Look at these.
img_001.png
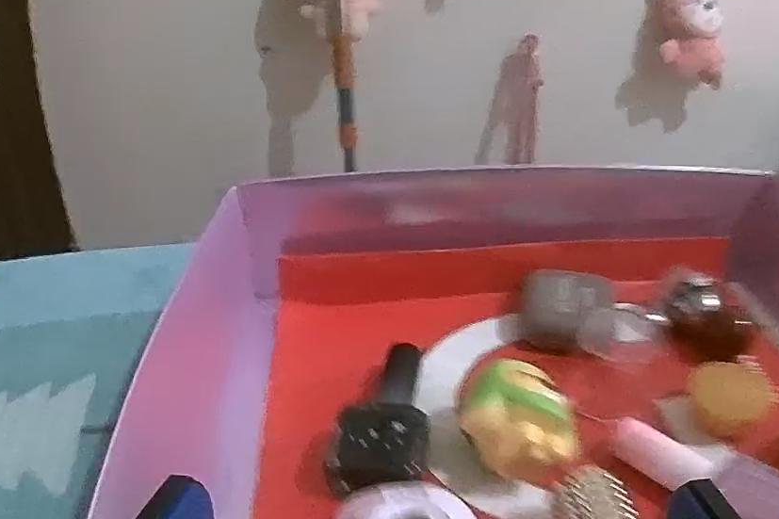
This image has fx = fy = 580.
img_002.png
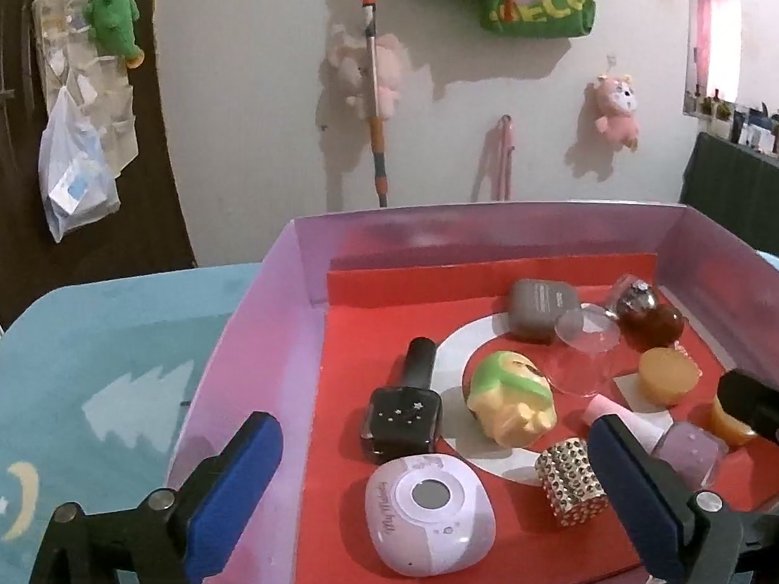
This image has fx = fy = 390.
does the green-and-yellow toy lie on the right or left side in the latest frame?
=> right
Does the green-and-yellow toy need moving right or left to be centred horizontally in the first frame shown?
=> left
